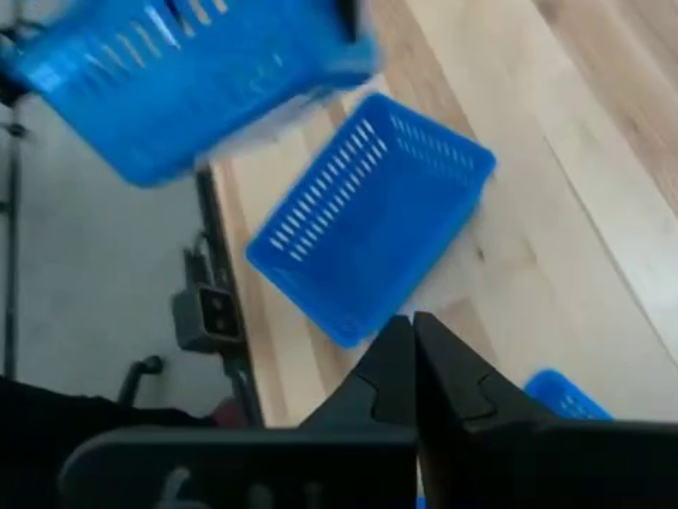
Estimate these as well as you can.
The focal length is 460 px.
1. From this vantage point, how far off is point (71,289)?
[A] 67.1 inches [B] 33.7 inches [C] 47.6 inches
A
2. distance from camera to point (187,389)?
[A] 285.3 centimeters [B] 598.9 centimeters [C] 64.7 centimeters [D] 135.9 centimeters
D
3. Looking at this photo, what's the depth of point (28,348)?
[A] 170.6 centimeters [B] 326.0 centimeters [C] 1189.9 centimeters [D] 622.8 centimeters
A
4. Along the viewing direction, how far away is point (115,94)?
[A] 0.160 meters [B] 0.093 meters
A
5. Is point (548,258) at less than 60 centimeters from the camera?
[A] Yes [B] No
A
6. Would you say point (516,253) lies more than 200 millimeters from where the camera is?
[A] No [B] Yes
B
